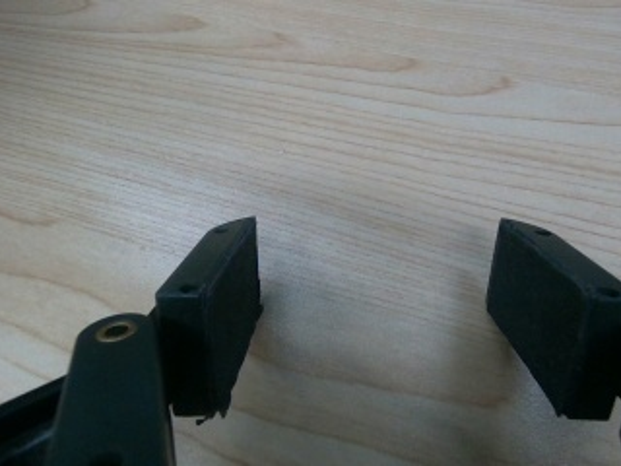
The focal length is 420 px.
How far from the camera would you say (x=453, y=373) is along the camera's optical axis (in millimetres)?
97

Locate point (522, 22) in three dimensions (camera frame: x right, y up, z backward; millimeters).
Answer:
(82, 82, -158)

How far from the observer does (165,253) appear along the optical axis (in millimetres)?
117

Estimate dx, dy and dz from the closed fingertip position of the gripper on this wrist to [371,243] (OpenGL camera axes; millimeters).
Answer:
(2, 4, -3)

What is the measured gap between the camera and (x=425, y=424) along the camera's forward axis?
9.2 centimetres

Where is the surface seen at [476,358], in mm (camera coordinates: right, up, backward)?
(39, -30, -98)

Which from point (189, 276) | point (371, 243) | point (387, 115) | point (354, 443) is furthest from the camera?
point (387, 115)

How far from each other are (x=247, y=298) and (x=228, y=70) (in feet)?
0.323

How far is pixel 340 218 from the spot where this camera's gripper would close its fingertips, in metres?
0.014

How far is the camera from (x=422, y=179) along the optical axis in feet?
0.406

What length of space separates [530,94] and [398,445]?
11.9 cm

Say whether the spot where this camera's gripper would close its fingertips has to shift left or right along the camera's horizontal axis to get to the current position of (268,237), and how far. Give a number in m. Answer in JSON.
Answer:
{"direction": "left", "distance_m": 0.026}

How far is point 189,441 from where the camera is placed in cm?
9.3

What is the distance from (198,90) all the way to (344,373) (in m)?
0.106

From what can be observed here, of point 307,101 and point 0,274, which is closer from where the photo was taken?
point 0,274

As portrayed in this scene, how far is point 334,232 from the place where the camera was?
0.117 metres

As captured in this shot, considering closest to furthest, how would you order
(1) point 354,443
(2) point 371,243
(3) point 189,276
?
(3) point 189,276
(1) point 354,443
(2) point 371,243

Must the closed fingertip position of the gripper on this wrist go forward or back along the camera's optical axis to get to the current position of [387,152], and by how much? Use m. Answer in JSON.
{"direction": "forward", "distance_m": 0.018}

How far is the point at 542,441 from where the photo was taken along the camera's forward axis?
88 millimetres

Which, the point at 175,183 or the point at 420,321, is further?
the point at 175,183

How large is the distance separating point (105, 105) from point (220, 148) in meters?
0.046

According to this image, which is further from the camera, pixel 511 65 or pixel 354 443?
pixel 511 65

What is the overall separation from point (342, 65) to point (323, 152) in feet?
0.134

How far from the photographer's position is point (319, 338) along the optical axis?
0.337 feet

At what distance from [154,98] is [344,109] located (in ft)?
0.214

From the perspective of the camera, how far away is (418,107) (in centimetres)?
13.8

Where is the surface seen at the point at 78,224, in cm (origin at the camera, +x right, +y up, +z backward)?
(-6.6, 0.2, -12.3)
